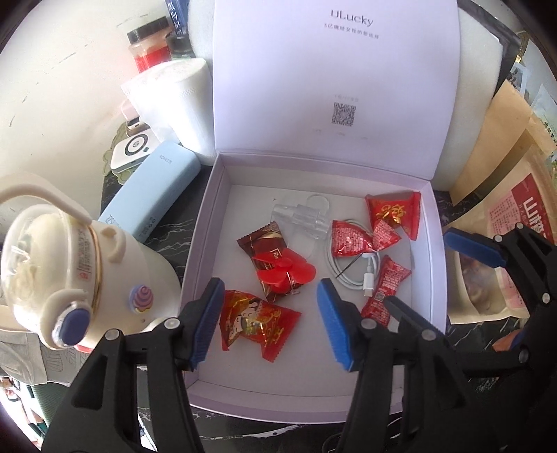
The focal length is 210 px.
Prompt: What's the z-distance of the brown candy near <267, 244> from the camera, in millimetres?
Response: 196

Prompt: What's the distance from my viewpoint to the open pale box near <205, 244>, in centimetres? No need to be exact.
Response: 18

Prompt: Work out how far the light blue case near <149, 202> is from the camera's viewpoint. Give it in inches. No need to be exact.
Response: 8

